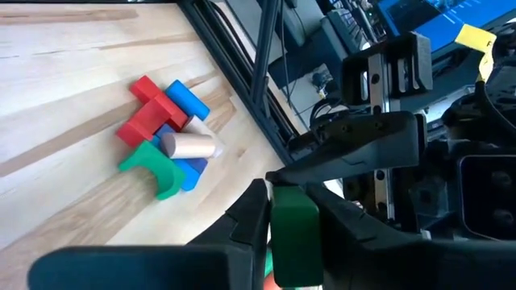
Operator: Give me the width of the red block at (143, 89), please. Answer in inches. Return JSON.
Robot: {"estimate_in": 1.0}
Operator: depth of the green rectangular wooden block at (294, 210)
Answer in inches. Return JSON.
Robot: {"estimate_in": 3.0}
